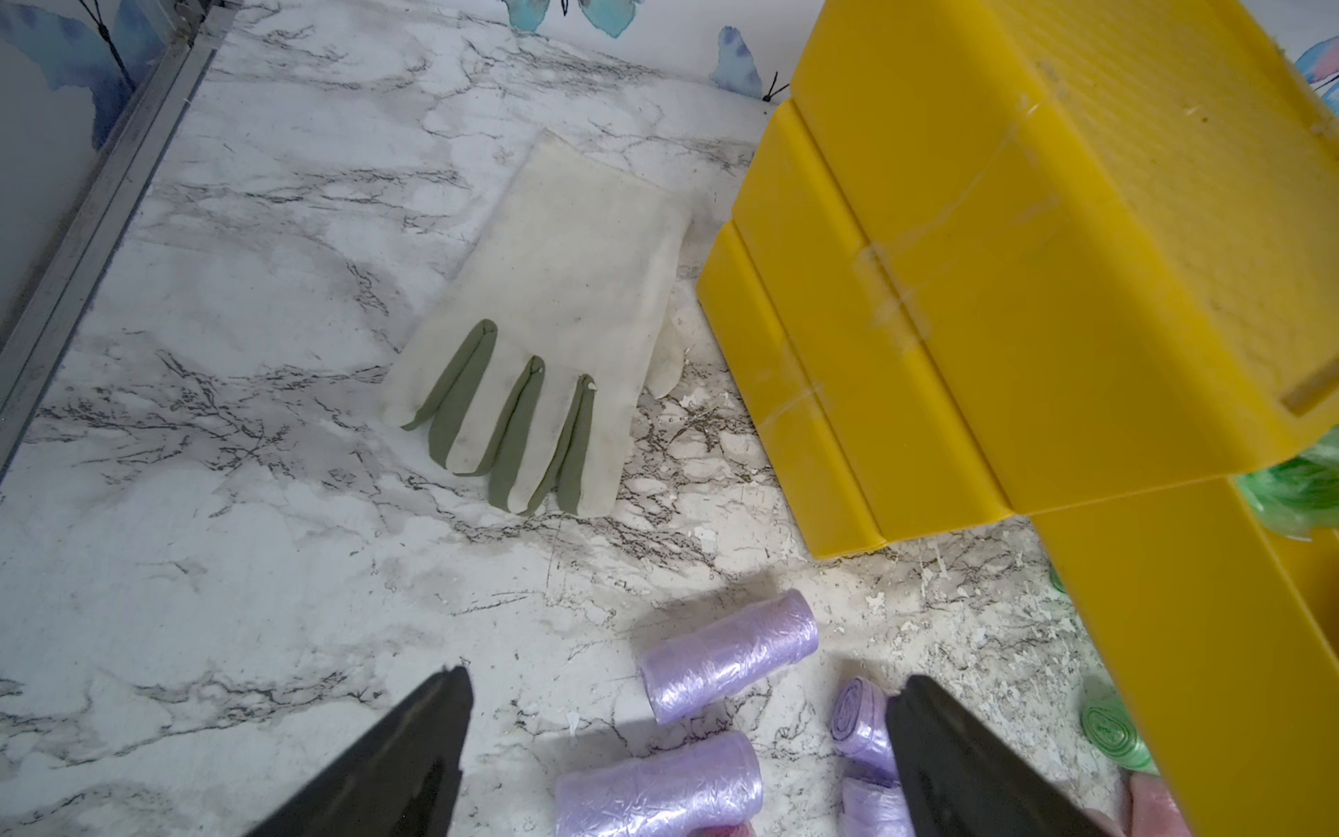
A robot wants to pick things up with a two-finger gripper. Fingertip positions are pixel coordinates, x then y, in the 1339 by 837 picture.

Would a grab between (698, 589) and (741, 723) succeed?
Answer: Yes

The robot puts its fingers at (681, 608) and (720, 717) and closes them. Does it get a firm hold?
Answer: Yes

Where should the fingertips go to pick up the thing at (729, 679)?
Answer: [[706, 599], [740, 707]]

